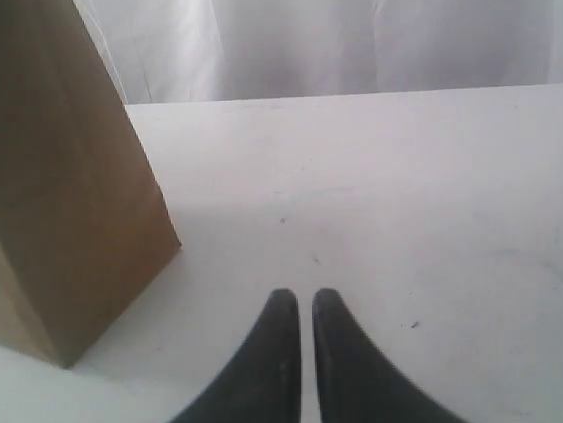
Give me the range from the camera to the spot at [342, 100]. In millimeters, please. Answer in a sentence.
From where the picture was taken, the spot at [342, 100] is about 705 mm away.
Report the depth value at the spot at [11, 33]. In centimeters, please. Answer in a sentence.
The spot at [11, 33] is at a depth of 25.6 cm.
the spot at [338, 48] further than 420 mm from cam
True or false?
true
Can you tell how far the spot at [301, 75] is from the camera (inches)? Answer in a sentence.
The spot at [301, 75] lies at roughly 31.3 in from the camera.
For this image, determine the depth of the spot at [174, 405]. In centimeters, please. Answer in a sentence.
From where the picture was taken, the spot at [174, 405] is about 32.8 cm away.
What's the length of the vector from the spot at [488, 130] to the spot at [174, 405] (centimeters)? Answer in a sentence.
The 3D distance between the spot at [488, 130] and the spot at [174, 405] comes to 45.8 cm.
